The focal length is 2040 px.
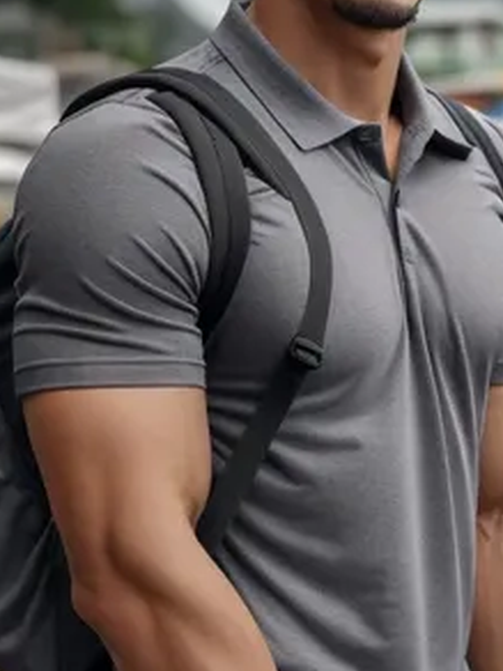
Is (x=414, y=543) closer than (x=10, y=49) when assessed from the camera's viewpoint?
Yes

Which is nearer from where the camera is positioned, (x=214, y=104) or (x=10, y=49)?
(x=214, y=104)

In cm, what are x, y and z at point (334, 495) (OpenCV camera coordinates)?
(7, 14, 182)

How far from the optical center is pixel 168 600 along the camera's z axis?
5.60 ft

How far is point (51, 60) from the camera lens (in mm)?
50130

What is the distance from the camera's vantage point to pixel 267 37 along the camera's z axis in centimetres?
198

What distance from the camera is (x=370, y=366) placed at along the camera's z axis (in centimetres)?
182

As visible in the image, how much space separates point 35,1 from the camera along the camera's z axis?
1282 inches

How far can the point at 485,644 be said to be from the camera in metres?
2.21

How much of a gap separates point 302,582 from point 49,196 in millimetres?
415

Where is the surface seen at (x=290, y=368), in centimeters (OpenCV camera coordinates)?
(3, 3, 177)

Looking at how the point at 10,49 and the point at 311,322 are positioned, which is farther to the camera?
the point at 10,49

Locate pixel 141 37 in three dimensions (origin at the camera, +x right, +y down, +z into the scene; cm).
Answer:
(-217, -587, 4002)

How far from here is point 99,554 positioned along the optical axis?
1719 millimetres

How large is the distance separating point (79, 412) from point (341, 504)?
27 cm

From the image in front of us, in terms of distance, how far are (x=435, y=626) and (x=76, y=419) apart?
449 millimetres

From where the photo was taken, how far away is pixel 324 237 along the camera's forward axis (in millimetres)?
1778

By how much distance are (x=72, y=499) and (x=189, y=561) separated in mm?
112

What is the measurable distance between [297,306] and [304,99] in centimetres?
25

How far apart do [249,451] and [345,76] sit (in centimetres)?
40

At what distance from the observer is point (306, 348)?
1.76 m
